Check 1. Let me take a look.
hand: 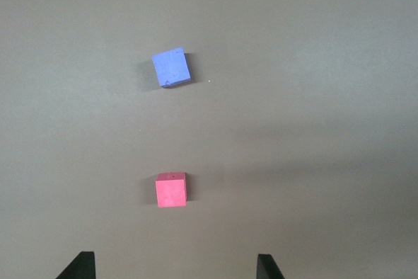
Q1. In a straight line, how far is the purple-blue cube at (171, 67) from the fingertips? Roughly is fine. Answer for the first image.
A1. 440 mm.

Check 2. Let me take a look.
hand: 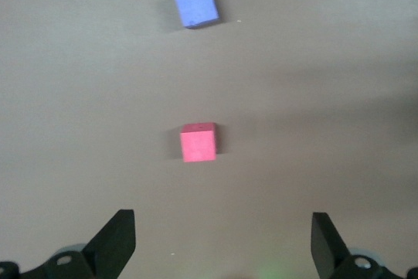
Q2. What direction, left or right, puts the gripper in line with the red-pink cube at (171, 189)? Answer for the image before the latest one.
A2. Left.

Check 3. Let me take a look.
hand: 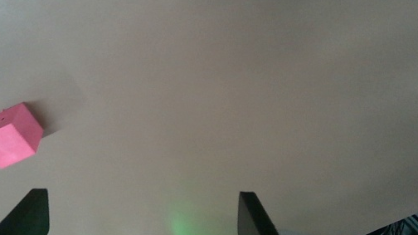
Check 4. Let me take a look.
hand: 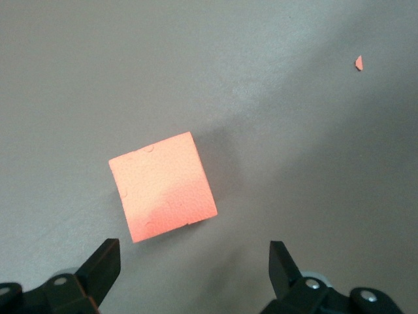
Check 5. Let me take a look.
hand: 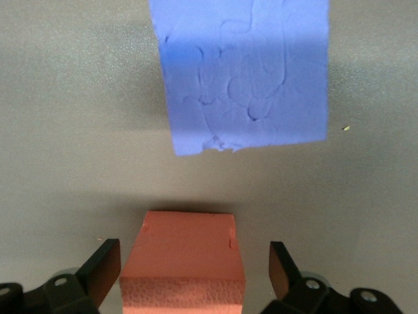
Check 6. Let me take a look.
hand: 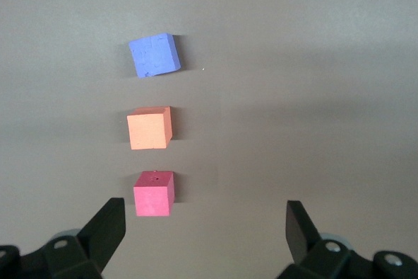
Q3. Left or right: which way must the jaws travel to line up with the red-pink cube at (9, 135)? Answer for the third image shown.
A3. Left.

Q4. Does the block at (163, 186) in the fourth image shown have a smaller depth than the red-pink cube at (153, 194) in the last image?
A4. Yes.

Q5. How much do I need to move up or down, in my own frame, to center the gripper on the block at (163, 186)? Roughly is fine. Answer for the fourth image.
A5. Up 44 mm.

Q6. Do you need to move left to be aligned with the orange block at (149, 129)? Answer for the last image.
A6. Yes.

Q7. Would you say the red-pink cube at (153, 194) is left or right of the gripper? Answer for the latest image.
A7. Left.

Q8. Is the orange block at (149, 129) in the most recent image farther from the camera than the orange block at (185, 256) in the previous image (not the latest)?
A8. Yes.

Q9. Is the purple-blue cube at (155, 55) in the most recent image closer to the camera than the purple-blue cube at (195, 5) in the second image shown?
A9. Yes.

